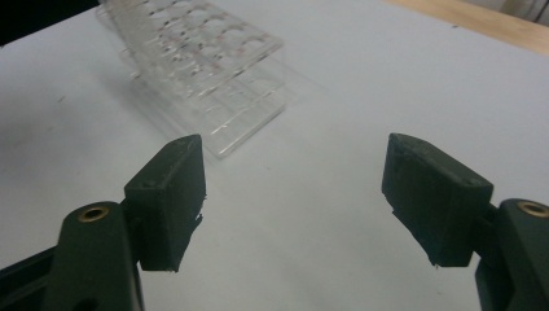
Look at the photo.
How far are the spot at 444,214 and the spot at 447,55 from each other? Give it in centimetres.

About 29.1 cm.

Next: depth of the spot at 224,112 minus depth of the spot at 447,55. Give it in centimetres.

About -6.4 cm.

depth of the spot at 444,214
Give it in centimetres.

About 7.3 cm.

